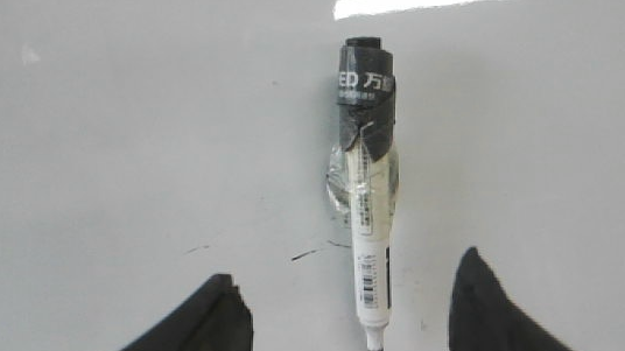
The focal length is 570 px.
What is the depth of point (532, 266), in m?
0.262
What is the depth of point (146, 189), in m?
0.238
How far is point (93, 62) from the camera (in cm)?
22.3
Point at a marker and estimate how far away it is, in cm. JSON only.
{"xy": [365, 69], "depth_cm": 20.1}
